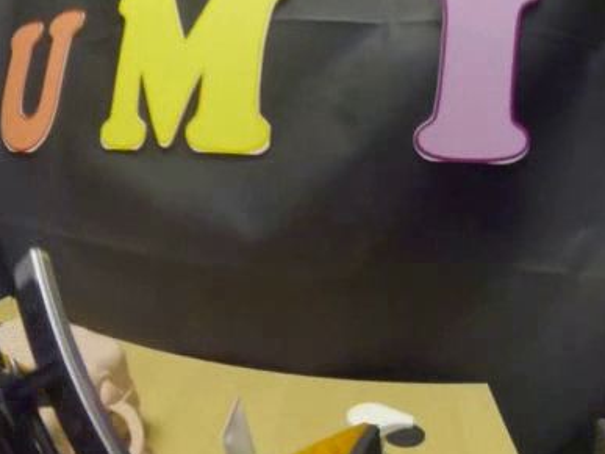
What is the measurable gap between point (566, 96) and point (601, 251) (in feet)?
0.932

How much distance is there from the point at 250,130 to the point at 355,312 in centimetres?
35.9

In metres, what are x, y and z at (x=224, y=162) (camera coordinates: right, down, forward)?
(-0.128, -0.115, 0.808)

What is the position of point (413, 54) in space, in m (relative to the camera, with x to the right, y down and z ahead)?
(0.149, -0.292, 0.711)

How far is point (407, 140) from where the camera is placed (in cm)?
73.6

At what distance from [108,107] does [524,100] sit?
0.687m

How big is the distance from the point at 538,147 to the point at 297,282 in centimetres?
44.0

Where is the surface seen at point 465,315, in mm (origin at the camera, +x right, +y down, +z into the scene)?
(251, 157, 762)

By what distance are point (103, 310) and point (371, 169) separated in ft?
1.866

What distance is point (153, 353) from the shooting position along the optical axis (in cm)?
91.0

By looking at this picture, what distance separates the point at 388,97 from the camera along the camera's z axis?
73.0cm

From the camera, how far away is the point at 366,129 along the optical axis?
0.746 m

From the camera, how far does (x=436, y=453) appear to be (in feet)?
1.954

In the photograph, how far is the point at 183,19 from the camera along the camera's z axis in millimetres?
783

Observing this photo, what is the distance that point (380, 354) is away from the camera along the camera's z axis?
2.638ft

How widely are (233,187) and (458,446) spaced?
0.545m

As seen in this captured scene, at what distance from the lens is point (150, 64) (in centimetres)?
80.5

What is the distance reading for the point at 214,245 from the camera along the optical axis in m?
0.828
